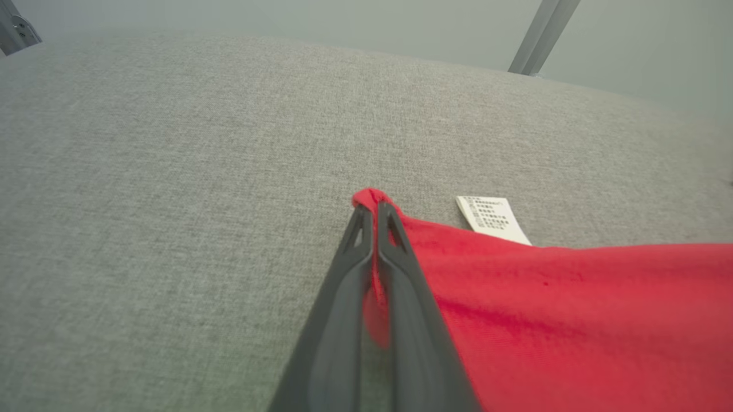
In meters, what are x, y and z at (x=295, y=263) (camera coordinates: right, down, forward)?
(-0.027, 0.026, 0.107)

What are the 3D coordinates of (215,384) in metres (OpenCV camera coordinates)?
(-0.045, 0.057, 0.081)

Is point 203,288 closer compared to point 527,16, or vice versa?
point 203,288

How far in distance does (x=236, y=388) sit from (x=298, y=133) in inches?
4.67

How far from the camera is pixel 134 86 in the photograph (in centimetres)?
17.3

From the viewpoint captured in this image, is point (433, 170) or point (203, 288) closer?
point (203, 288)

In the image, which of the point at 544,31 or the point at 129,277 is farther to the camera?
the point at 544,31

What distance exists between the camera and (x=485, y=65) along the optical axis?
1.809ft

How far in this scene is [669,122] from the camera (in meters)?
0.23

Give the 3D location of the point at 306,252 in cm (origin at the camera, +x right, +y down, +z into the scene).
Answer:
(-2.3, 2.2, 11.0)

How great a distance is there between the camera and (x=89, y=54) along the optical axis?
0.665 feet

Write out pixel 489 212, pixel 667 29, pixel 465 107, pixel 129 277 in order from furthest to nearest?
pixel 667 29 > pixel 465 107 > pixel 489 212 > pixel 129 277

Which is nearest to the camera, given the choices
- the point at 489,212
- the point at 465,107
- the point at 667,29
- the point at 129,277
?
the point at 129,277

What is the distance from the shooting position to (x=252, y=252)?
108mm

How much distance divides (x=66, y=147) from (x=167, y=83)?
0.07 meters

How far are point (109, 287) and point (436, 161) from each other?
150 mm

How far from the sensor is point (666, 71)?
1.779 feet

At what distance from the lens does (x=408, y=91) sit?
7.81 inches

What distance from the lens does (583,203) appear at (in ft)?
0.47

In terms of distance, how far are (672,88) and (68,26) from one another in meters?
1.26

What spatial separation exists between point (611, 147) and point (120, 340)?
27.5 cm

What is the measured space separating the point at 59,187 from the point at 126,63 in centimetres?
12.2

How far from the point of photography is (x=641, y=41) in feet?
1.66
